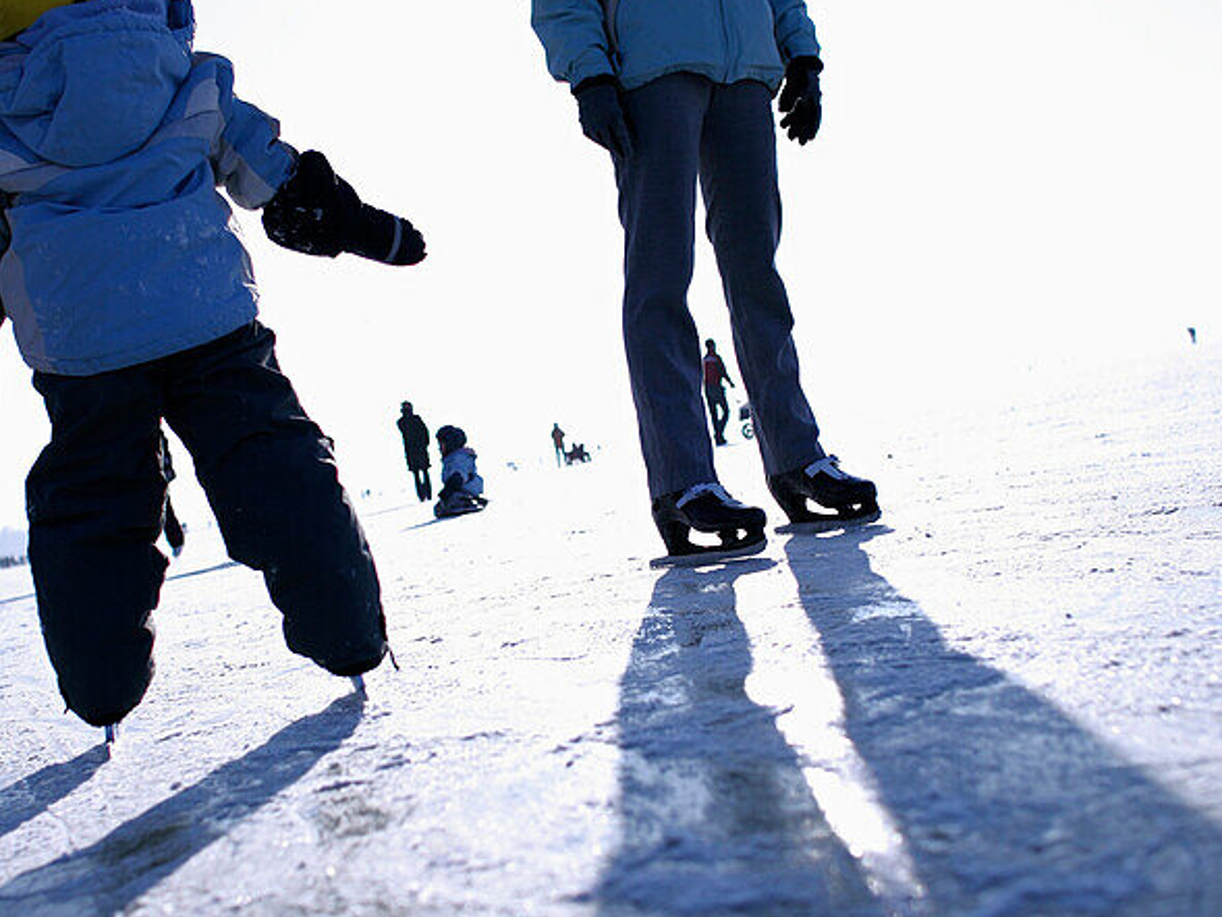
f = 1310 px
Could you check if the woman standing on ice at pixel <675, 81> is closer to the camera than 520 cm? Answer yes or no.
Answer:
Yes
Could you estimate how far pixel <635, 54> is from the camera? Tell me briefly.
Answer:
Pixel <635, 54> lies at roughly 215 cm from the camera.
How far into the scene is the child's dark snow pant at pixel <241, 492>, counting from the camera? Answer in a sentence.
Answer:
From the lens, the child's dark snow pant at pixel <241, 492> is about 168 cm away.
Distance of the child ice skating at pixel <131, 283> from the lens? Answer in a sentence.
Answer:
The estimated depth of the child ice skating at pixel <131, 283> from the camera is 165 cm.
